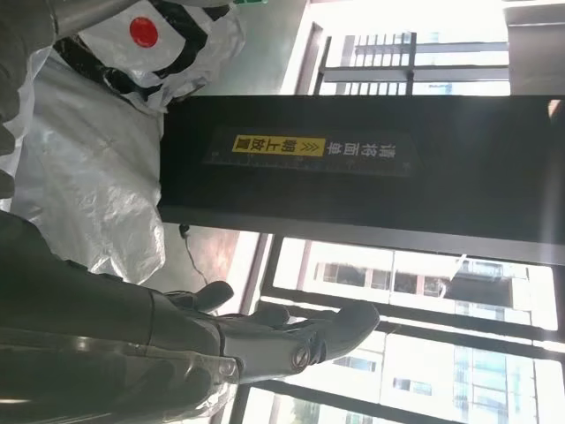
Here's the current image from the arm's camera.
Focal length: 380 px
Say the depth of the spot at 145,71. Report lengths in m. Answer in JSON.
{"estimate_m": 0.268}

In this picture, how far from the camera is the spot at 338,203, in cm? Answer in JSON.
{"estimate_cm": 32.6}

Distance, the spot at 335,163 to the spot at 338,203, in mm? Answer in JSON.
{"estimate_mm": 39}

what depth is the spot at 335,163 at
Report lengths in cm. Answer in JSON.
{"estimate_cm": 34.1}

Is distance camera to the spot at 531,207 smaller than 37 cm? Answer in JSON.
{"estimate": true}

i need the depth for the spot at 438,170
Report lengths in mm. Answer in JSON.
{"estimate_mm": 315}

